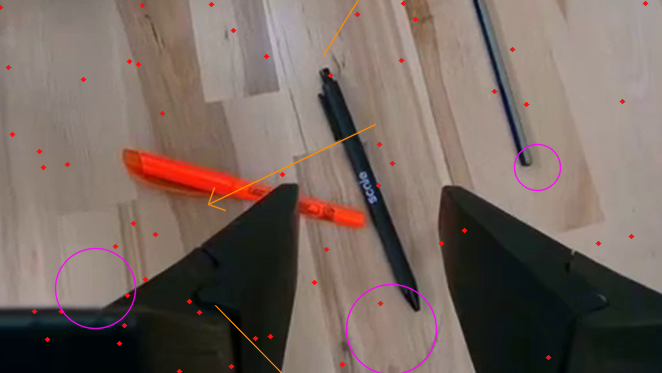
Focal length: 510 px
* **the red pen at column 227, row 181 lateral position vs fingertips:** Left by 7 centimeters
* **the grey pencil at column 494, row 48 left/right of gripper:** Right
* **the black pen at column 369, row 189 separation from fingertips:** 18 centimeters
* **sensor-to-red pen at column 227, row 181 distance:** 28 centimeters
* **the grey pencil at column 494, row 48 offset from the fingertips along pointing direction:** 23 centimeters
